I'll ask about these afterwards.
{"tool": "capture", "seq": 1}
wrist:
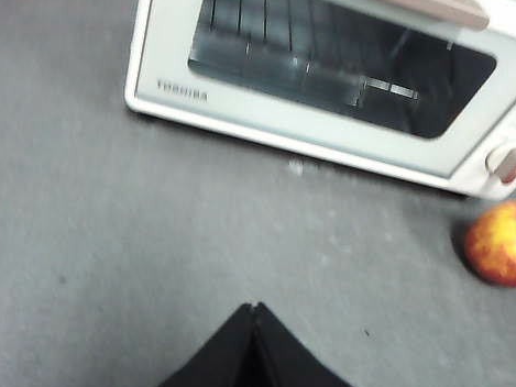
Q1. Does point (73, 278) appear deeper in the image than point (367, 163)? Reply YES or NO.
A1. NO

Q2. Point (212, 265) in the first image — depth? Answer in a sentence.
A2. I'd say 0.36 m.

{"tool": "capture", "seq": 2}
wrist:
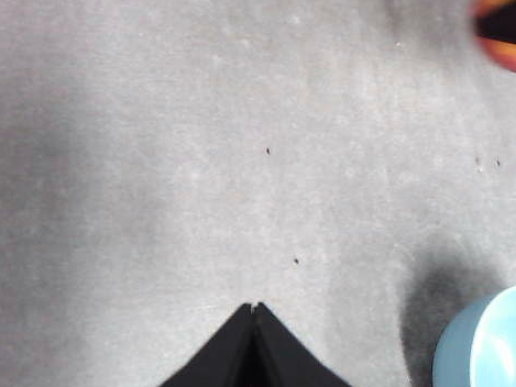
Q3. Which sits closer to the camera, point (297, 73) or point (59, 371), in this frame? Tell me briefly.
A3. Point (59, 371), I think.

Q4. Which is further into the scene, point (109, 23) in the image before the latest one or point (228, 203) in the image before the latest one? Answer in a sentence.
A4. Point (109, 23) in the image before the latest one is farther.

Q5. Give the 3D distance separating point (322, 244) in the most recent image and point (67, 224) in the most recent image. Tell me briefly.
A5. 0.16 m

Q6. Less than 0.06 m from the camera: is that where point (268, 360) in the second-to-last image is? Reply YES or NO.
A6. NO

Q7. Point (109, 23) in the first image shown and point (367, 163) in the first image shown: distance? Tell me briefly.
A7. Around 0.30 m, point to point.

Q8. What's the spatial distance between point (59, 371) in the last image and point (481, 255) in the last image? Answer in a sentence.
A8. The distance is about 0.31 m.

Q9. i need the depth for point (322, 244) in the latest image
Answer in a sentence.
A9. Its depth is about 0.32 m.

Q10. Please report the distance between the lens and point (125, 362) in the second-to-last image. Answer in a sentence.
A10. I'd estimate 0.29 m.

